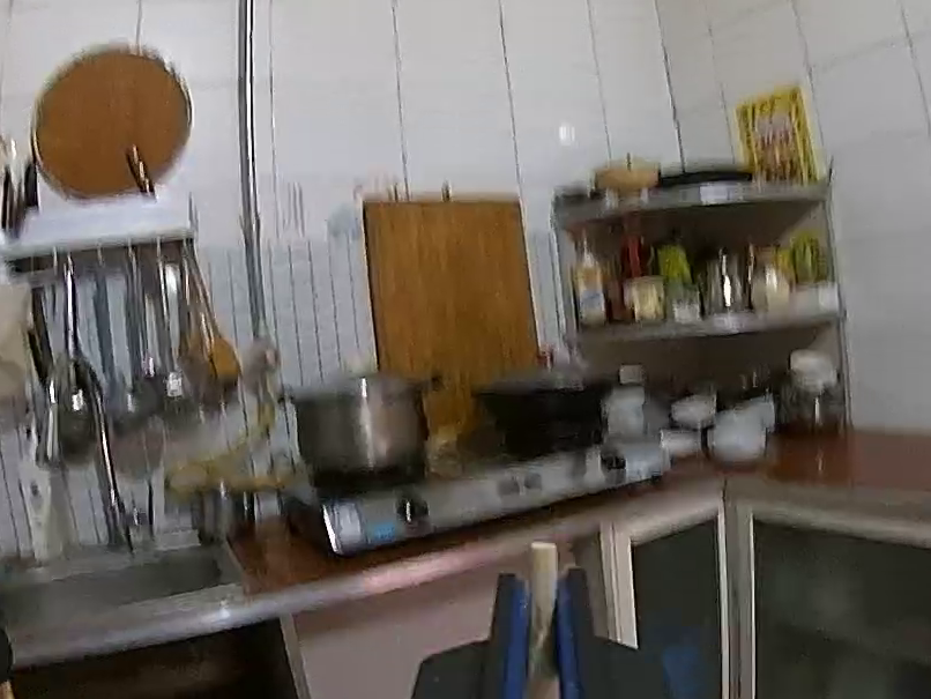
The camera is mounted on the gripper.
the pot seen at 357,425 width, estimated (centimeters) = 23.7
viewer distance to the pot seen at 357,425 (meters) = 1.219
